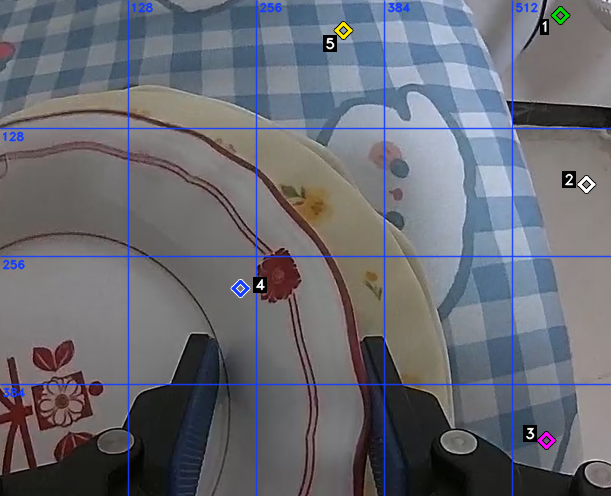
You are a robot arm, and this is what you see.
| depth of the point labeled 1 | 740 millimeters. |
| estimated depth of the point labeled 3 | 162 millimeters. |
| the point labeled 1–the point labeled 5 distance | 764 millimeters. |
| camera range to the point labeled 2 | 1069 millimeters. |
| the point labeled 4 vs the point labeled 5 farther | The point labeled 5. |
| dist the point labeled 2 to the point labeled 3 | 1121 millimeters. |
